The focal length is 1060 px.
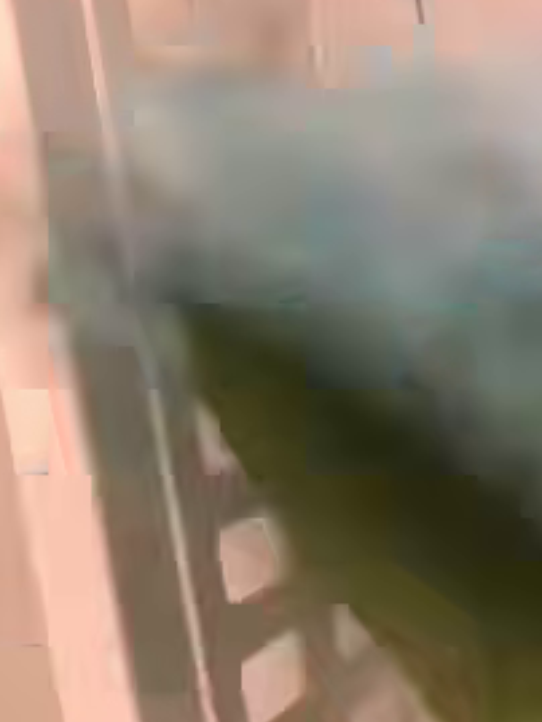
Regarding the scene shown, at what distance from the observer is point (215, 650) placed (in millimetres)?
185

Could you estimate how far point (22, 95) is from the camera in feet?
0.543

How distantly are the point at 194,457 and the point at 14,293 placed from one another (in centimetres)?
4.3

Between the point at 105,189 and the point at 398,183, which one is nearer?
the point at 105,189

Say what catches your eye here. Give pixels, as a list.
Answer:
- blurred blue flower (508,344)

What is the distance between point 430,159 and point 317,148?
0.083 feet

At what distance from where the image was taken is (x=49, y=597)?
174 millimetres

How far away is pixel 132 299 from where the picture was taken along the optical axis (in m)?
0.181

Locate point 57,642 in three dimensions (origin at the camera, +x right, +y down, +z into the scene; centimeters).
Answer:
(-3.6, 4.8, 17.4)

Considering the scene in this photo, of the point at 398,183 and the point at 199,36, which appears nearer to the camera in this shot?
the point at 199,36

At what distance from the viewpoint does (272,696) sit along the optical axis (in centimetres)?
19.9

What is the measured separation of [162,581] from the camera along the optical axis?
0.580 feet

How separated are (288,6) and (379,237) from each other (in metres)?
0.055

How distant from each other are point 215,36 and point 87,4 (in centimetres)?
4.1

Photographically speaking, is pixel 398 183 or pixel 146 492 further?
pixel 398 183

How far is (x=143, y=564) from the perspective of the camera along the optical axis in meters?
0.174

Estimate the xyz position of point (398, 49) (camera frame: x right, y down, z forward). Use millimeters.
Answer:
(28, -69, 243)

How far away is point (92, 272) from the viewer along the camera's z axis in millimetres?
174
